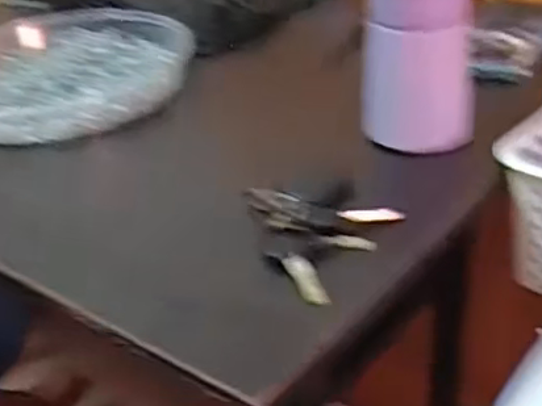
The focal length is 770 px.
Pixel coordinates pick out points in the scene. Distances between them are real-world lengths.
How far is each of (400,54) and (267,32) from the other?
0.896 feet

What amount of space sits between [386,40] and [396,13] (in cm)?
1.9

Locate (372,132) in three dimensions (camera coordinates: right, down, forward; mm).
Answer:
(74, -51, 566)

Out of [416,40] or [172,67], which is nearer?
[416,40]

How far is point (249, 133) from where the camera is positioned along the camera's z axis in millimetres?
783

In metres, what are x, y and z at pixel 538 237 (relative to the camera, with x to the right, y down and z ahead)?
(0.187, 0.024, 0.537)

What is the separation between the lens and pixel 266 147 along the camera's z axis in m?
0.788

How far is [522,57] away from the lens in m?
0.659

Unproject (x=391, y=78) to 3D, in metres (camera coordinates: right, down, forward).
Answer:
(0.086, -0.089, 0.556)

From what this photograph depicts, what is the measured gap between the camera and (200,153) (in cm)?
77.3

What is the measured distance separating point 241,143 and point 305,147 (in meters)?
0.068

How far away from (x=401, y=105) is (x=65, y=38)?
0.381m

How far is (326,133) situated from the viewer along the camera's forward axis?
805 mm

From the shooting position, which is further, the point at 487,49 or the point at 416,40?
the point at 487,49

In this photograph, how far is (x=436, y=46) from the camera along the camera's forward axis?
21.24 inches

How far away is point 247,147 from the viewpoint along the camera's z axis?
78.3 centimetres

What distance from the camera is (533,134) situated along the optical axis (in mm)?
556

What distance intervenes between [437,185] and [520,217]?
6.2cm

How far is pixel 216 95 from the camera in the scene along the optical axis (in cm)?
77.1

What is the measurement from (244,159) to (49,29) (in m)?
0.227
